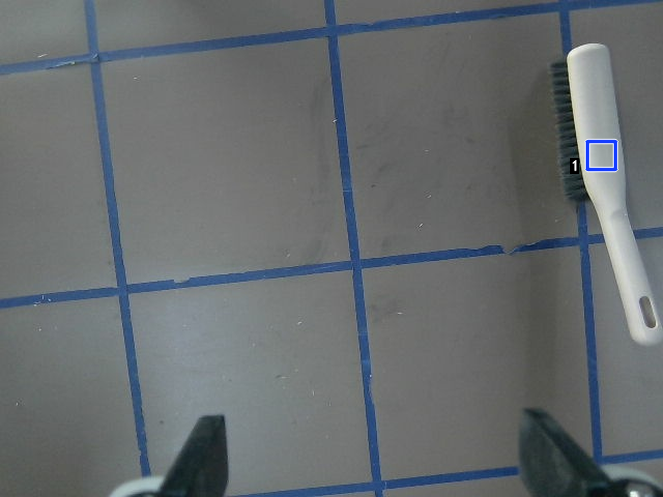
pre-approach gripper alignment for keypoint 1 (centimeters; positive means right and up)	22.9, 11.4
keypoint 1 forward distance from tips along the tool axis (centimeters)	29.2
